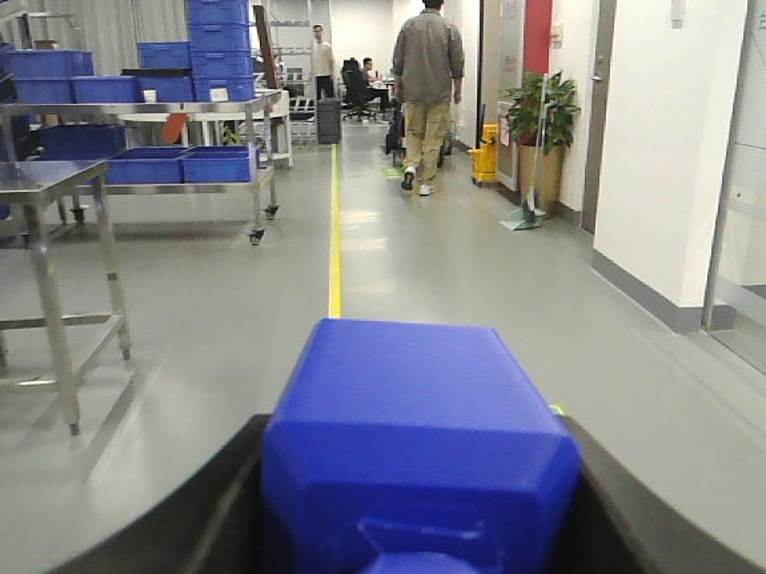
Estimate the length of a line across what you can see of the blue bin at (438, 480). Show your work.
True span: about 4.4 cm
Endpoints: (261, 478), (574, 482)
Span in the image = sqrt((574 - 261)^2 + (482 - 478)^2) = 313 px
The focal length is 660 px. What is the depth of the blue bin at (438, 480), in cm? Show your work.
Depth = focal length * true span / span in the image = 660 * 4.4 / 313 = 9.3 cm
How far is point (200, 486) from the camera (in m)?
0.091
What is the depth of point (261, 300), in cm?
319.5
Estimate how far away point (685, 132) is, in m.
2.640
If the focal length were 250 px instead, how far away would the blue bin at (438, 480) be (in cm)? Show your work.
Depth = focal length * true span / span in the image = 250 * 4.4 / 313 = 3.5 cm
